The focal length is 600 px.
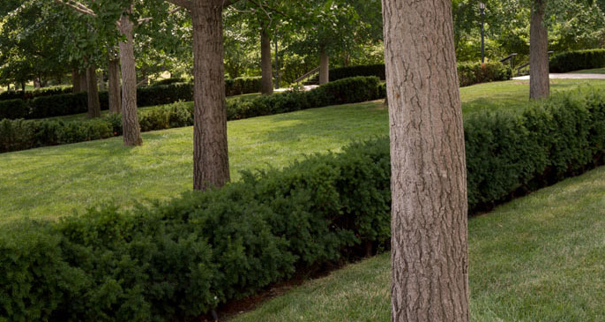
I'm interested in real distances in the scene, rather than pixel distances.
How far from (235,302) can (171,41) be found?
12.3ft

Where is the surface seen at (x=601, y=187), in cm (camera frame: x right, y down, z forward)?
(444, 39, 877)

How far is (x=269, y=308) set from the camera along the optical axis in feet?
18.2

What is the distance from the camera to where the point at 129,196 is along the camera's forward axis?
10269 millimetres

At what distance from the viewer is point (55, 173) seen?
42.0ft

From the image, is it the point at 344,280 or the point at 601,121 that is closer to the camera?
the point at 344,280

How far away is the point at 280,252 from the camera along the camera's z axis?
6010 mm

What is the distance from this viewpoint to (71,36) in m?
15.2

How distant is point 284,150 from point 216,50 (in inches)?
225

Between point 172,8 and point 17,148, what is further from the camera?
point 17,148

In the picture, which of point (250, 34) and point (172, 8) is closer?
point (250, 34)

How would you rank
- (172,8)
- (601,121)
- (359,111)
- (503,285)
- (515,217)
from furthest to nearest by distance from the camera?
1. (359,111)
2. (172,8)
3. (601,121)
4. (515,217)
5. (503,285)

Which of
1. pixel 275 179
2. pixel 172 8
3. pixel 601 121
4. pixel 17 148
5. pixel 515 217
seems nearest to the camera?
pixel 275 179

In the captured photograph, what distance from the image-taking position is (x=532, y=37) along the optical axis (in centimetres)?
1574

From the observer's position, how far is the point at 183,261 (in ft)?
17.5

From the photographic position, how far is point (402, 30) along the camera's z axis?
9.57 feet

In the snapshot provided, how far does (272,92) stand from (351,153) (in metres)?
19.4

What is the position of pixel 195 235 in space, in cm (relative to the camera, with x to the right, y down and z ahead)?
(-95, 67, 540)

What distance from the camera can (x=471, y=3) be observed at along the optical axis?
17619 mm

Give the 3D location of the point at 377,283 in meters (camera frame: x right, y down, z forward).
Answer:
(0.72, 1.17, 5.71)

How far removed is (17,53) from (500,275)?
2812 centimetres

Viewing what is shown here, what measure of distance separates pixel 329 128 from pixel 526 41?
91.3ft

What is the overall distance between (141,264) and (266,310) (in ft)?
3.87
